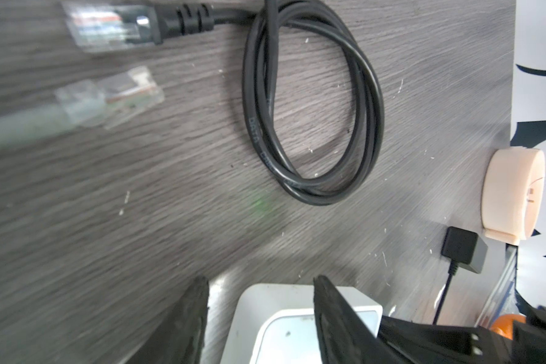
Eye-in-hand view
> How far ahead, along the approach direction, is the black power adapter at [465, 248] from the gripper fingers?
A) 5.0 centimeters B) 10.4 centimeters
B) 10.4 centimeters
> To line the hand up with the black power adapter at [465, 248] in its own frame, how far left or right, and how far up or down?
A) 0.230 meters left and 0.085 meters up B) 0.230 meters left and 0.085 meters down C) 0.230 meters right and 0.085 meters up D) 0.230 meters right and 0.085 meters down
D) 0.230 meters right and 0.085 meters down
